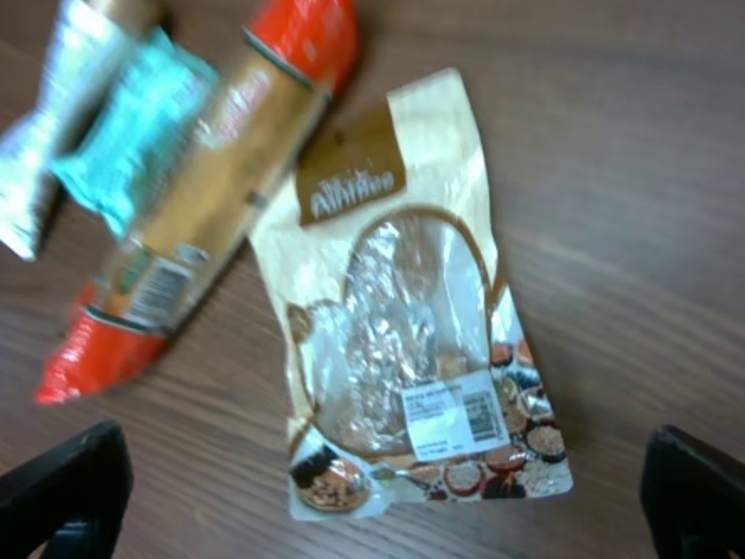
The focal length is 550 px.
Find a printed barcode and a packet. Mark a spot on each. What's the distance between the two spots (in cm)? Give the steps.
Printed barcode: pixel (476, 401), depth ~ 28.2 cm
Packet: pixel (424, 425), depth ~ 28.4 cm
Difference in the image plane ~ 3.0 cm
Depth difference = 28.4 - 28.2 = 0.2 cm
Total distance = sqrt(difference in the image plane**2 + depth difference**2) = sqrt(3.0**2 + 0.2**2) = 3.0 cm
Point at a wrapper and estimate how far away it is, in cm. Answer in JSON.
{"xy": [2, 187], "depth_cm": 39.5}
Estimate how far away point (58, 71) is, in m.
0.36
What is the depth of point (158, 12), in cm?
38.4
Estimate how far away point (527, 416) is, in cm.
27.8
